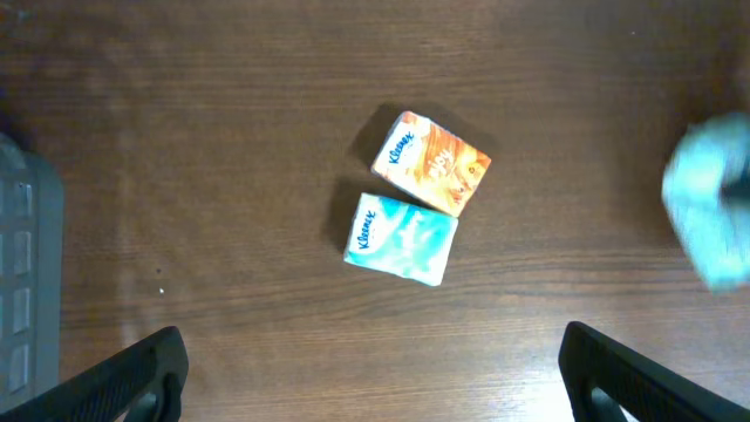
Q: How much lateral travel brings the tool tip in line with the orange pack @ x=428, y=162 in centimeters? Use signs: + is left.
A: -3.9
Q: so is the teal pack @ x=402, y=233 left of the tool tip or what
Return a boolean.
A: false
Q: What is the distance between the camera and the teal pack @ x=402, y=233 in centimeters?
A: 27.3
